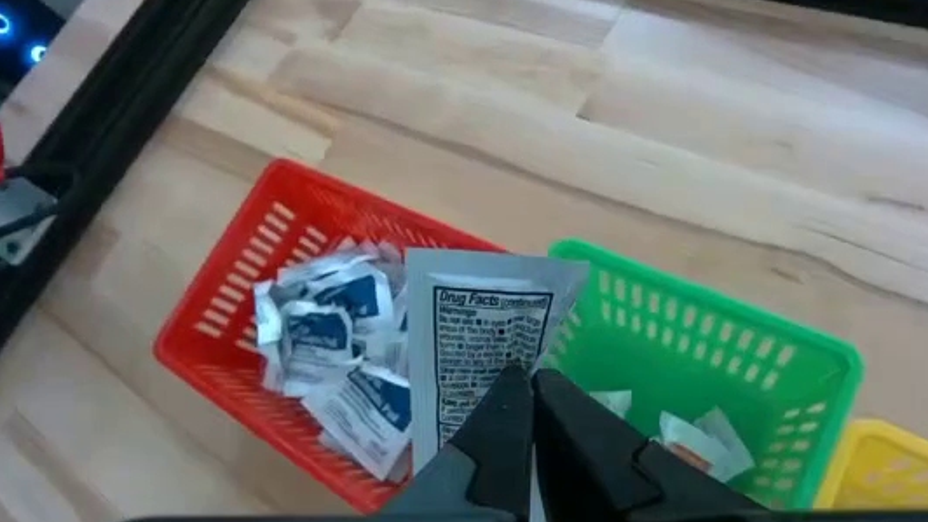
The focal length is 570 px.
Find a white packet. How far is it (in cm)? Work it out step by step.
Location: (714, 425)
Edges: (708, 414), (738, 473)
Apparent span = √((738 − 708)² + (473 − 414)²) = 66 px
True span ≈ 2.5 cm
Distance from the camera = focal length × true span ÷ apparent span = 570 × 2.5 ÷ 66 = 21.6 cm
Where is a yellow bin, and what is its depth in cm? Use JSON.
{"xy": [893, 470], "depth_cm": 18.5}
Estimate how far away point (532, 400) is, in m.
0.091
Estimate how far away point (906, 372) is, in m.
0.225
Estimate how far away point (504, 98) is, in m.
0.327
